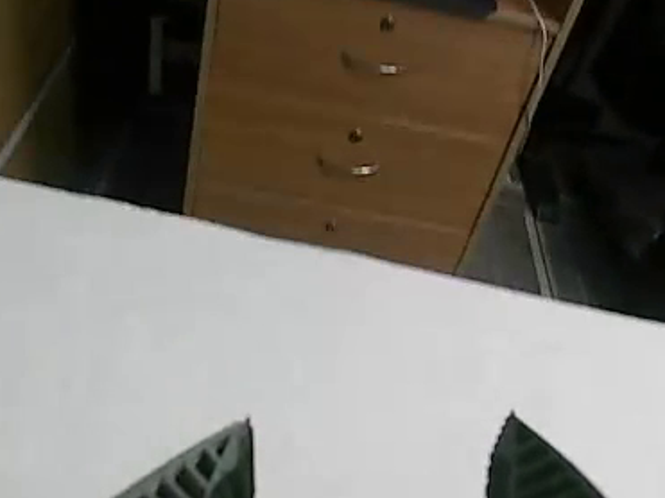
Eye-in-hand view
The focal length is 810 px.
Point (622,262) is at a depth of 1747 mm.
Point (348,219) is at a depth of 1380 mm.
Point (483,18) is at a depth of 1124 mm.
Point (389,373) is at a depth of 422 mm.
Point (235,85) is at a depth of 1208 mm.
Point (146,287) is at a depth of 421 mm.
